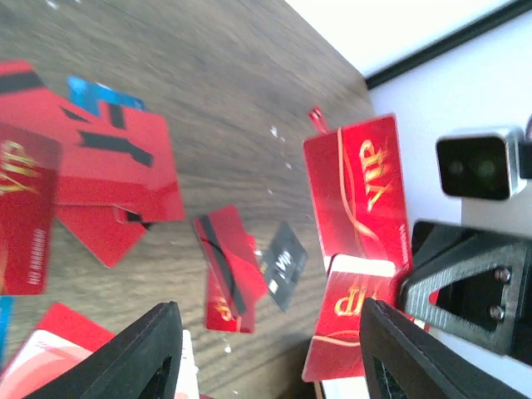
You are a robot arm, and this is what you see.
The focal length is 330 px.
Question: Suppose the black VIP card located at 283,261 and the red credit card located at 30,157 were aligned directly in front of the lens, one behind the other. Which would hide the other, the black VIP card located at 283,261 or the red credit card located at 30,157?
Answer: the red credit card

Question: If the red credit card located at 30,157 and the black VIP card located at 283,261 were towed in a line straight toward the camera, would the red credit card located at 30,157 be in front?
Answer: yes

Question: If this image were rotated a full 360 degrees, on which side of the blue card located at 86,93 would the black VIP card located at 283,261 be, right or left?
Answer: right

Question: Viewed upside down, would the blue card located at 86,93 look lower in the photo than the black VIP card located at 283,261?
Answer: yes

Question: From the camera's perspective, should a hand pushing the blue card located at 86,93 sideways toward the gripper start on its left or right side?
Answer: left

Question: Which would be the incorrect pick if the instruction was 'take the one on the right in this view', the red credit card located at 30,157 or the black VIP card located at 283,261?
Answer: the red credit card

